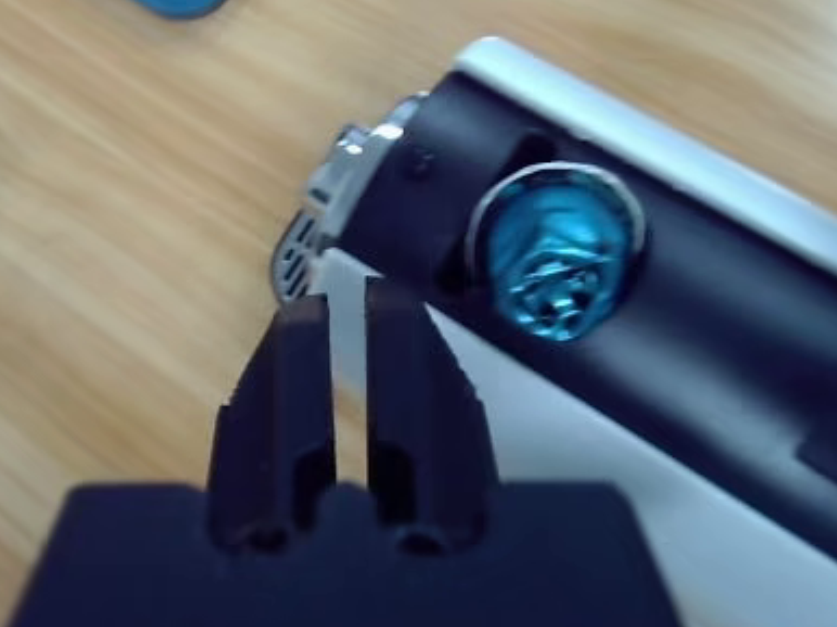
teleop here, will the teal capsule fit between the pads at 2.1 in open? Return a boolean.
true
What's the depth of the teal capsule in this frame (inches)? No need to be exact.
The distance from the camera to the teal capsule is 5 in.
